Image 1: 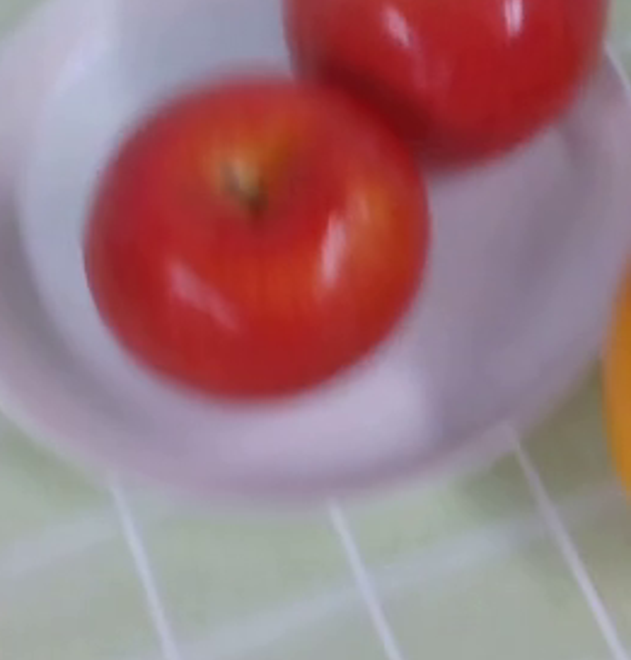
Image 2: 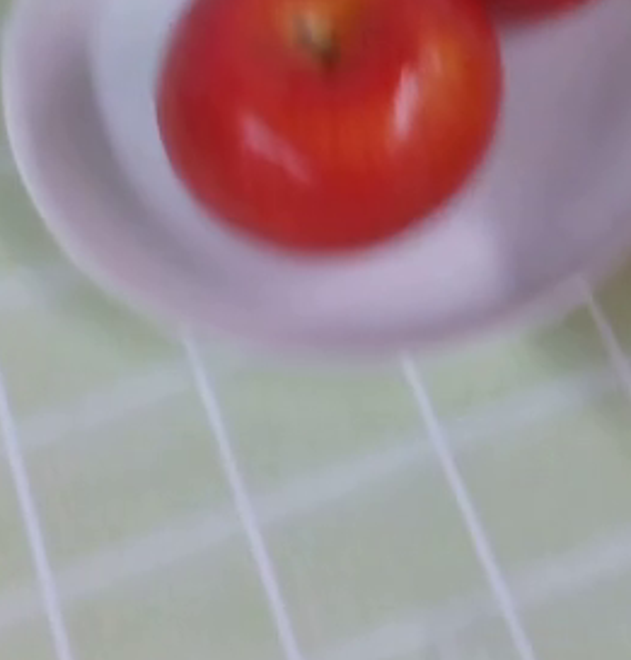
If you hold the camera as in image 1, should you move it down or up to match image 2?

down

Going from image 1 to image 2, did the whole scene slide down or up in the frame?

up

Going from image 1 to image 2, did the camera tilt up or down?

down

